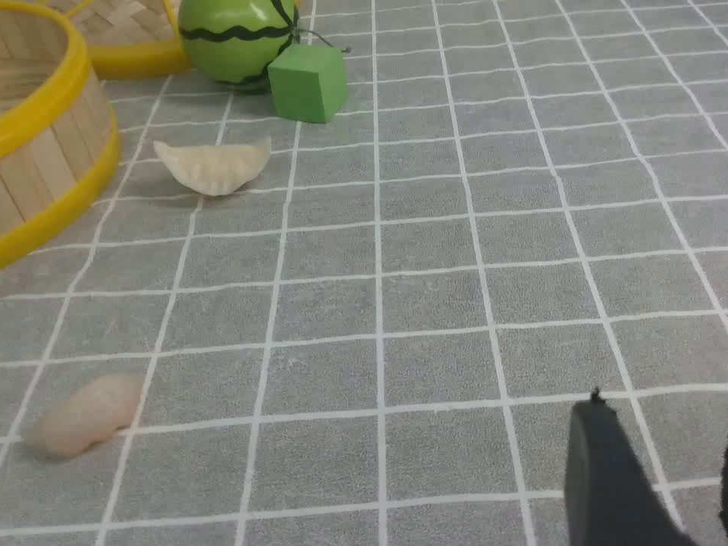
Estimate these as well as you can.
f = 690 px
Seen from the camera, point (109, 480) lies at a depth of 25.6 centimeters.
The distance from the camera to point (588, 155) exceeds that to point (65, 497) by 12.4 centimeters.
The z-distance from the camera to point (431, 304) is 30.5 centimeters.
